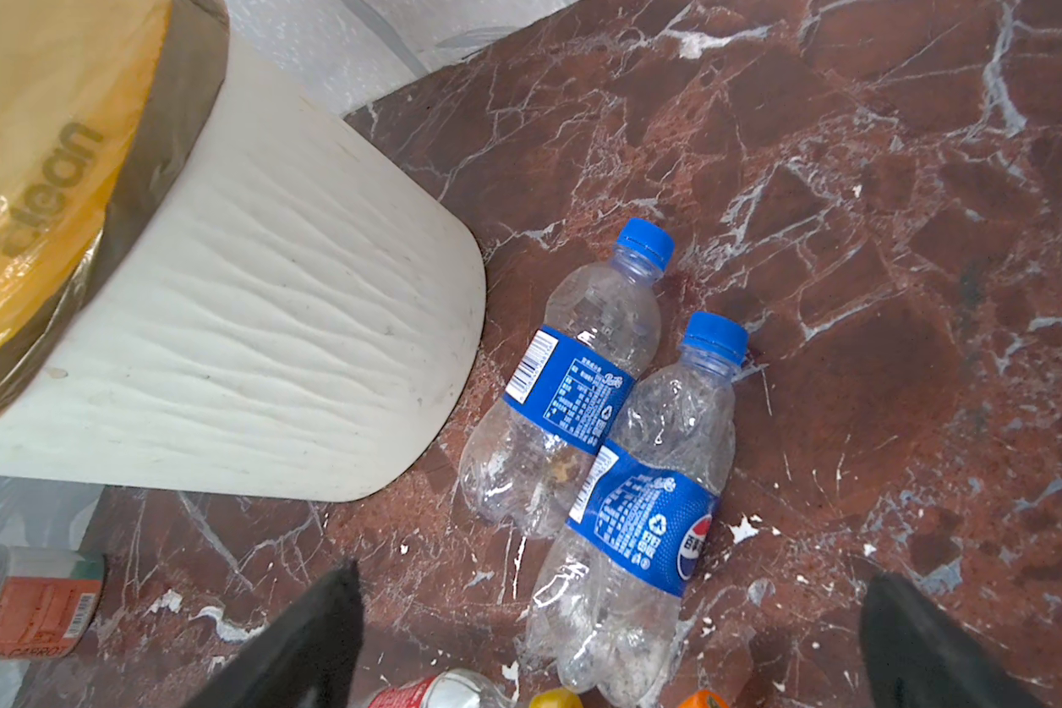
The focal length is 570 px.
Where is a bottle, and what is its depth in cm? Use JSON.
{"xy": [536, 438], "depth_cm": 26.8}
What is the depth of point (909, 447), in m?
0.23
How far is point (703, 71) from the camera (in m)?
0.38
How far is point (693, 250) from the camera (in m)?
0.33
